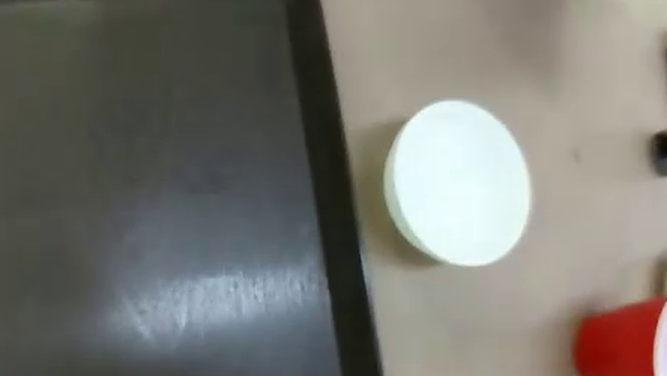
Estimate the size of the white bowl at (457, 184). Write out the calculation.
Physical size: about 9.9 cm
Edges: (458, 100), (458, 265)
Apparent size = 265 - 100 = 165 px
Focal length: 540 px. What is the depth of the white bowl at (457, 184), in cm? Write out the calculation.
Depth = focal length * physical size / apparent size = 540 * 9.9 / 165 = 32.4 cm
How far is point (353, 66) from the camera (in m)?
0.371
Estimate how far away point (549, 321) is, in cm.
38.6
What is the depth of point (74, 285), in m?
0.292
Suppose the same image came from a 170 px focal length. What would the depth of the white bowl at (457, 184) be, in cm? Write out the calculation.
Depth = focal length * physical size / apparent size = 170 * 9.9 / 165 = 10.2 cm
